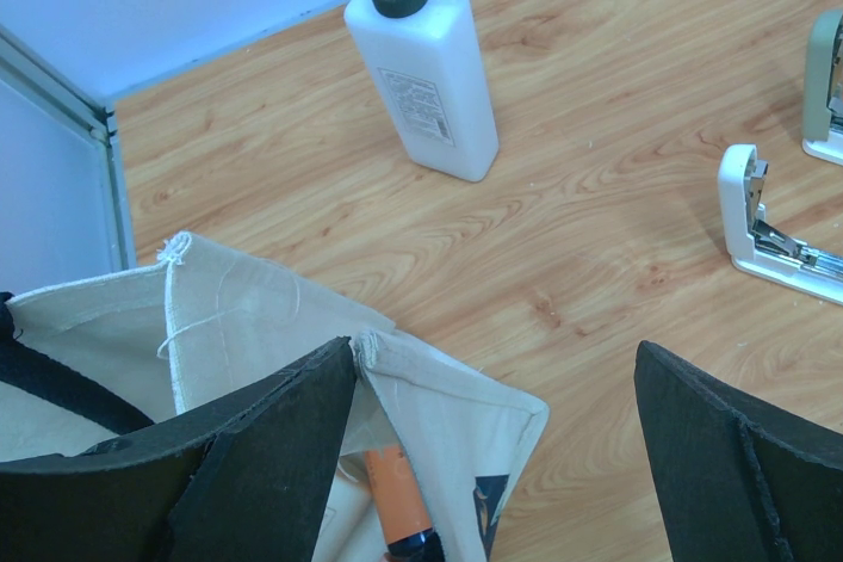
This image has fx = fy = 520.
<question>If I'm looking through this camera, how far away is the white bottle at (413, 35)? Give it in mm. Answer in JSON.</question>
<answer>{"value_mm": 313}</answer>
<question>Which side of the fingers is the white bottle at (413, 35) on, and how far over? Give it in mm. Answer in JSON. Count right as positive.</question>
<answer>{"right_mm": -51}</answer>
